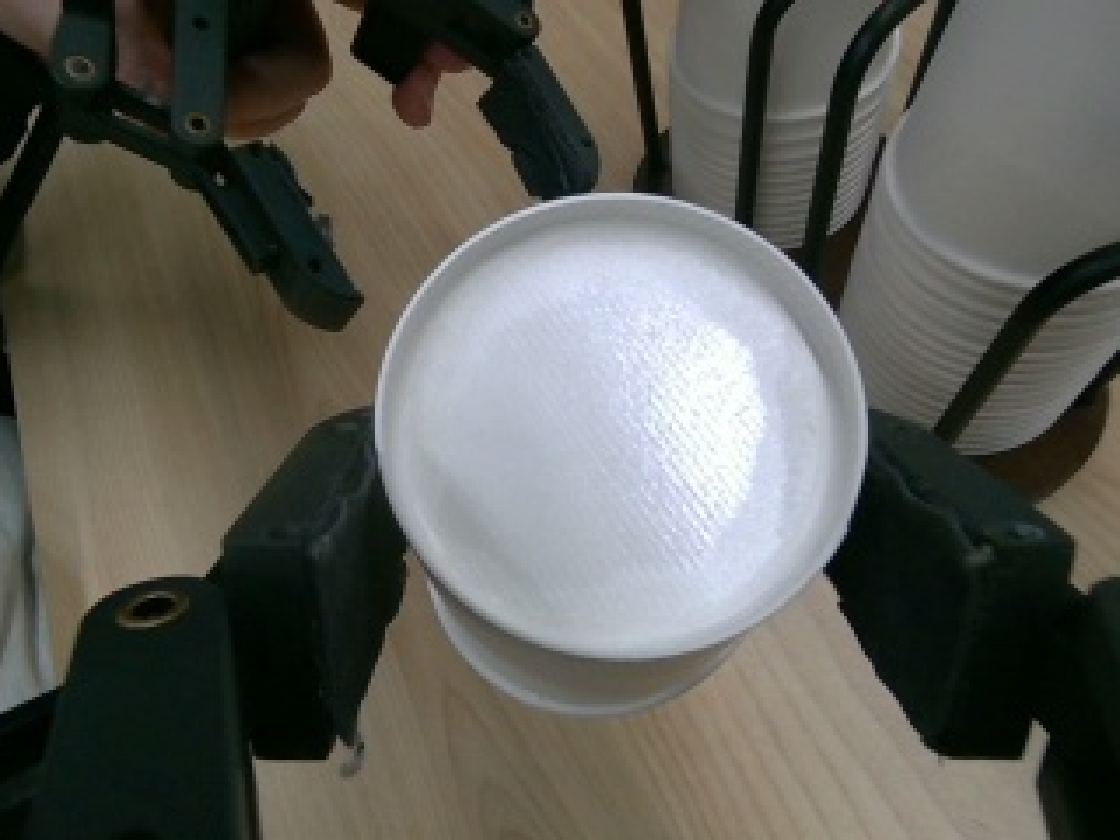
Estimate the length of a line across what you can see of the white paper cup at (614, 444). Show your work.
Physical span ~ 5.4 cm
Edges: (446, 259), (768, 614)
Span in the image = sqrt((768 - 446)**2 + (614 - 259)**2) = 479 px
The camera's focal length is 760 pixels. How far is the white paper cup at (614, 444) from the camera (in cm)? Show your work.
Depth = focal length * physical span / span in the image = 760 * 5.4 / 479 = 8.6 cm
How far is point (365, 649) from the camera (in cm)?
8.2
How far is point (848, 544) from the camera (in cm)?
9.2
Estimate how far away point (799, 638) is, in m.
0.236
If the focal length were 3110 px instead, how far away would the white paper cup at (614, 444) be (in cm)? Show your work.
Depth = focal length * physical span / span in the image = 3110 * 5.4 / 479 = 35.1 cm
